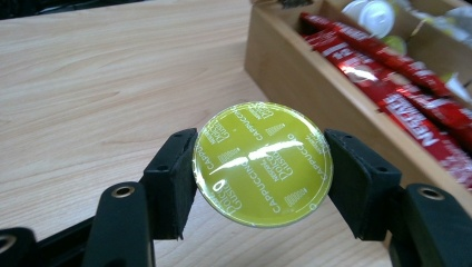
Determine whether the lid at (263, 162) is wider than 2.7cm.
yes
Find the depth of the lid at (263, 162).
8cm
